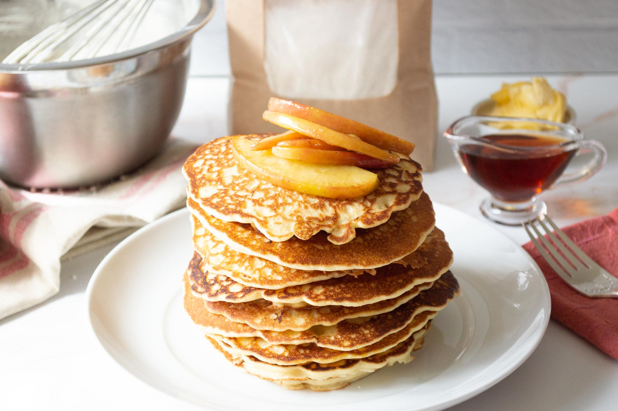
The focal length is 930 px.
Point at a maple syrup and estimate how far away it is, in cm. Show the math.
Pixel: (515, 164)
Edges: (465, 166), (570, 160)
Span in the image = √((570 - 465)² + (166 - 160)²) = 105 px
Real span ≈ 6.9 cm
Distance from the camera = focal length × real span / span in the image = 930 × 6.9 / 105 = 61.1 cm
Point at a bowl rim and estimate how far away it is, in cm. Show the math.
Pixel: (489, 102)
Edges: (473, 105), (575, 115)
Span in the image = √((575 - 473)² + (115 - 105)²) = 102 px
Real span ≈ 7.7 cm
Distance from the camera = focal length × real span / span in the image = 930 × 7.7 / 102 = 70.2 cm
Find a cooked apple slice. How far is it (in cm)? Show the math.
Pixel: (342, 125)
Edges: (269, 101), (412, 149)
Span in the image = √((412 - 269)² + (149 - 101)²) = 151 px
Real span ≈ 7.8 cm
Distance from the camera = focal length × real span / span in the image = 930 × 7.8 / 151 = 48.0 cm
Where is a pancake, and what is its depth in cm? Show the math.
Pixel: (330, 287)
Edges: (193, 291), (447, 269)
Span in the image = √((447 - 193)² + (291 - 269)²) = 255 px
Real span ≈ 12.7 cm
Distance from the camera = focal length × real span / span in the image = 930 × 12.7 / 255 = 46.3 cm
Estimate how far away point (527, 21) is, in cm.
86.3
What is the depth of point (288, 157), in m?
0.47
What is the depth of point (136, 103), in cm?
62.0
